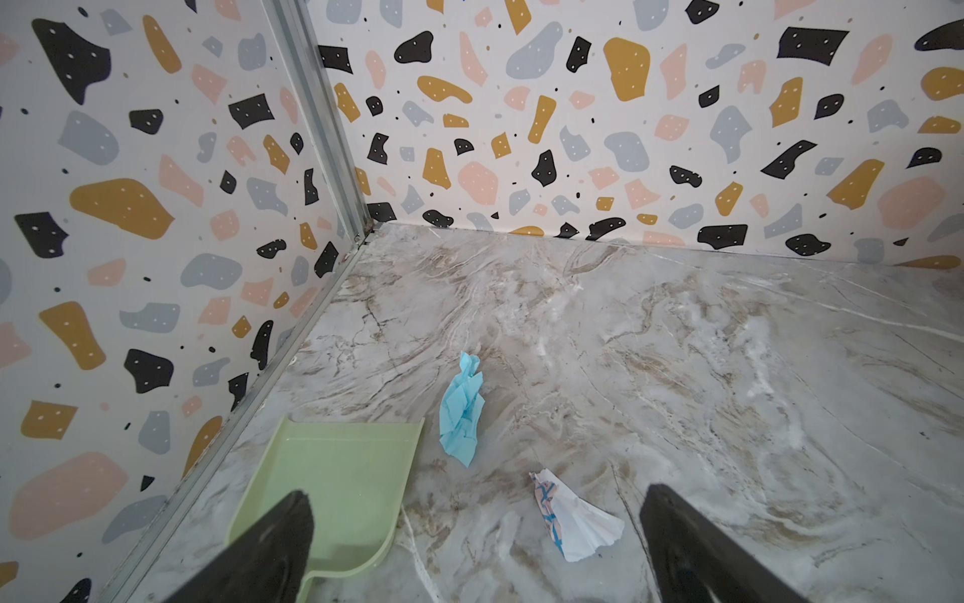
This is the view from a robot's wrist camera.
Q1. From the camera's view, which side of the pale green dustpan, right or left, is nearer to the gripper?
A1. right

Q2. If I nudge the pale green dustpan horizontally to decrease its separation from the gripper, does it move right or left?
A2. right

